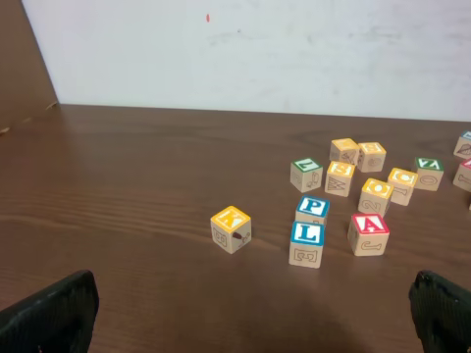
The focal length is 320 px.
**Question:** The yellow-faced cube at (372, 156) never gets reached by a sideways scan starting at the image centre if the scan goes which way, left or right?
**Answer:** left

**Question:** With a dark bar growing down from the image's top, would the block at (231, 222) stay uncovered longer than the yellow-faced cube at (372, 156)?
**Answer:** yes

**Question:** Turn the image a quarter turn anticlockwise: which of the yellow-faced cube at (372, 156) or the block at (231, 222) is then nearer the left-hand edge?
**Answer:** the yellow-faced cube

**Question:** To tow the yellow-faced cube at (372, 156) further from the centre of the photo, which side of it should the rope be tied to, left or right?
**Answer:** right

